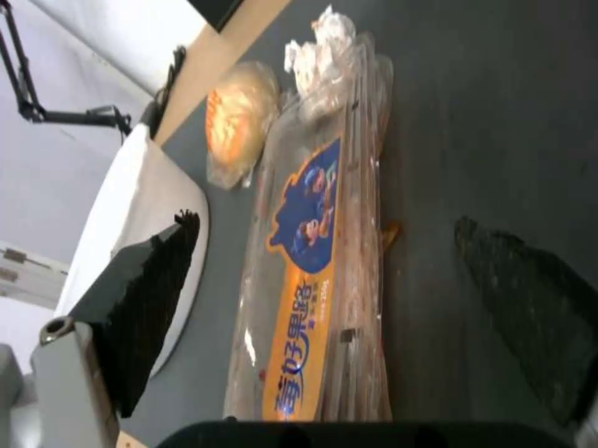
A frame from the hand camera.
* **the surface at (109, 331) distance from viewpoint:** 7 cm.
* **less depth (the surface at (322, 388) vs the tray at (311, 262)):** The surface at (322, 388).
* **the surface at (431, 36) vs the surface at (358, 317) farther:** The surface at (431, 36).
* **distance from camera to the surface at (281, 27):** 37 cm.
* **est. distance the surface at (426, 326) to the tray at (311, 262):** 6 cm.
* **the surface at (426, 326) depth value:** 15 cm.
